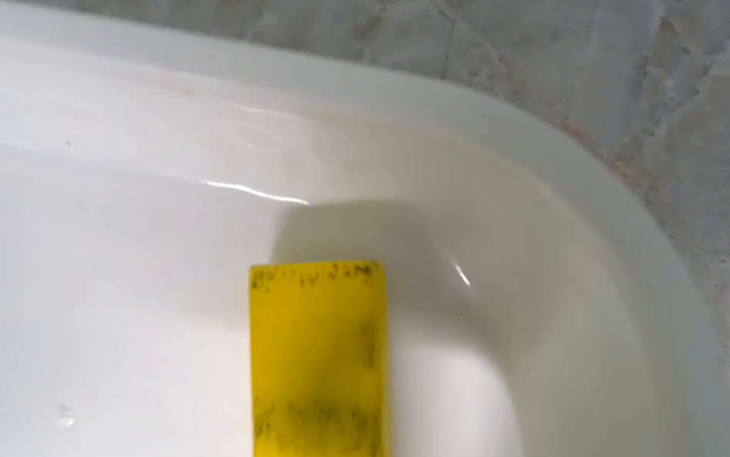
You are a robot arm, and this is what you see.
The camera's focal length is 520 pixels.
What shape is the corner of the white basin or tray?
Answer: It is smoothly rounded.
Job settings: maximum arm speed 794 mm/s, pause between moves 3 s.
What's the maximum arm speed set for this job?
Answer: 794 mm/s
quick check: the yellow bar at [322, 424] or the spot at [201, 352] closer to cam?
Answer: the yellow bar at [322, 424]
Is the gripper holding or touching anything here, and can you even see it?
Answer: No gripper is clearly visible
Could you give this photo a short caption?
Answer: Yellow block in a white basin
